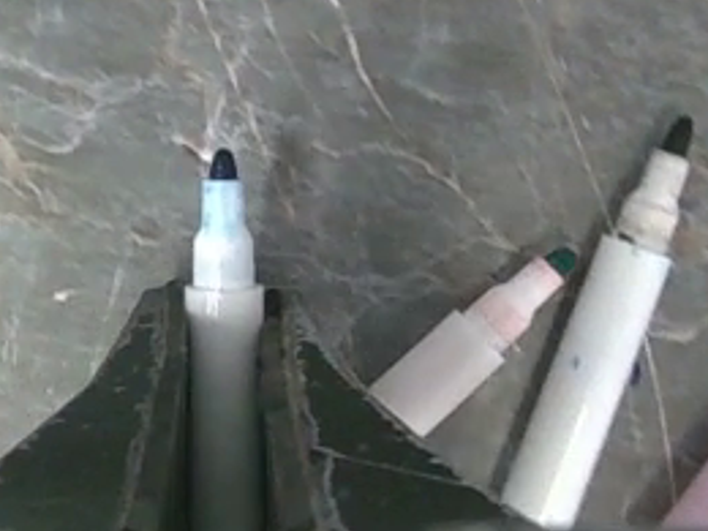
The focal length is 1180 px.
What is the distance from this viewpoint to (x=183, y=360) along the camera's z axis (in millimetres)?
124

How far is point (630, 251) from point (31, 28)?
82 mm

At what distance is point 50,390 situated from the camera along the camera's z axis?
0.154m

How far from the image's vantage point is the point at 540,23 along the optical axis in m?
0.152

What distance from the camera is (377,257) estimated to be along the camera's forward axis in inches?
6.10

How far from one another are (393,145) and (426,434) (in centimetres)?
3.8

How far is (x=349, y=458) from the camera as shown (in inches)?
3.64

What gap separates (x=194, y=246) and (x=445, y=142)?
35mm

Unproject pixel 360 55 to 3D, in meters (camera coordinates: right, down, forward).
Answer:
(0.001, -0.027, 0.151)

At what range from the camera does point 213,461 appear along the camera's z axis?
0.412 feet

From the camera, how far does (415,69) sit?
0.499 feet

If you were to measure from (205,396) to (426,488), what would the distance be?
47mm

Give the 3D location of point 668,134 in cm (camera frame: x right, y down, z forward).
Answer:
(4.0, -1.7, 15.5)

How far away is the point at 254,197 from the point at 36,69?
0.033m

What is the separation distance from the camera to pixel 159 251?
0.153 m

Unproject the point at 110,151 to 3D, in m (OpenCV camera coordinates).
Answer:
(-0.032, -0.015, 0.151)

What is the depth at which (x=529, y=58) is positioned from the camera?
0.153 meters

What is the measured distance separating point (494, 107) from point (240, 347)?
0.047 metres
